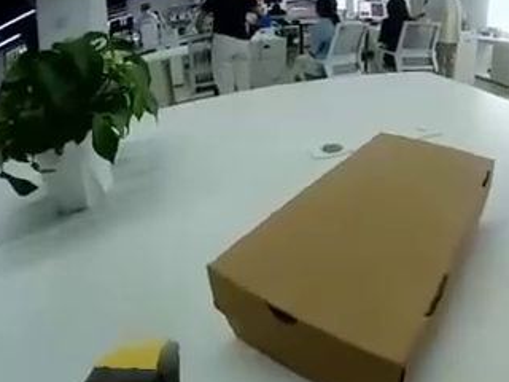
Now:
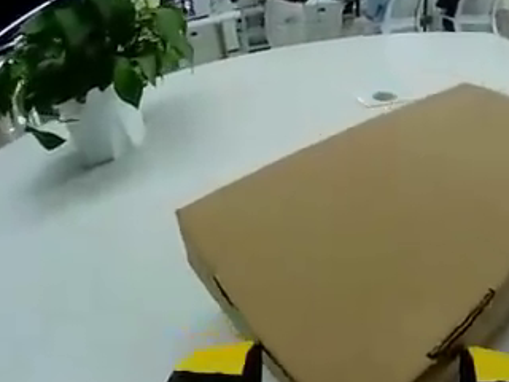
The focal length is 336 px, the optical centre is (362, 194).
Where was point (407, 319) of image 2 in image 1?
[368, 333]
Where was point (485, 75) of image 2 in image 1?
[422, 120]
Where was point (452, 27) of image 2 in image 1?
[393, 62]
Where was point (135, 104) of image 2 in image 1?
[111, 158]
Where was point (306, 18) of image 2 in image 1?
[251, 55]
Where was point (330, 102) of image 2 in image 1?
[283, 154]
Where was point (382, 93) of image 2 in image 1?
[330, 145]
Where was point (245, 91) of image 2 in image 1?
[204, 141]
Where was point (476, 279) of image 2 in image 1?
[410, 306]
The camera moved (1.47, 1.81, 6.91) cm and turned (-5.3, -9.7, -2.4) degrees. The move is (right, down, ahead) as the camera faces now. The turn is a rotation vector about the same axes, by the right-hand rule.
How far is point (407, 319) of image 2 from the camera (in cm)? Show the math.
In image 1: (368, 333)
Lens distortion: too large to triangulate
Estimated depth ≈ 11.3 cm
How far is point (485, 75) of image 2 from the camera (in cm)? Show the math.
In image 1: (422, 120)
Lens distortion: too large to triangulate
Estimated depth ≈ 64.9 cm
